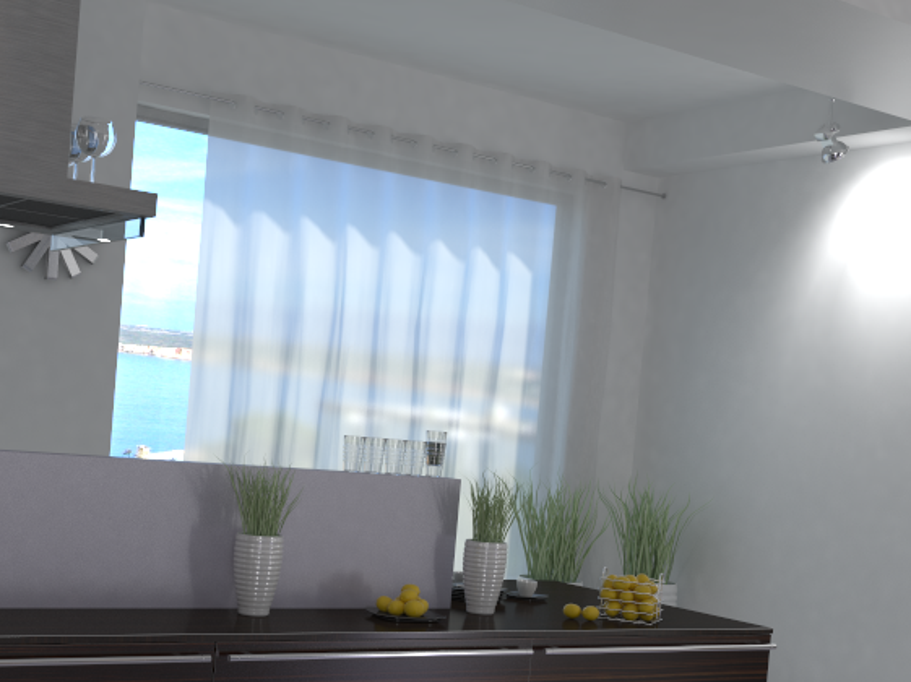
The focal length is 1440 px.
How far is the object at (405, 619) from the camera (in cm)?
461.3
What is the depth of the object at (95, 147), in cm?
442.2
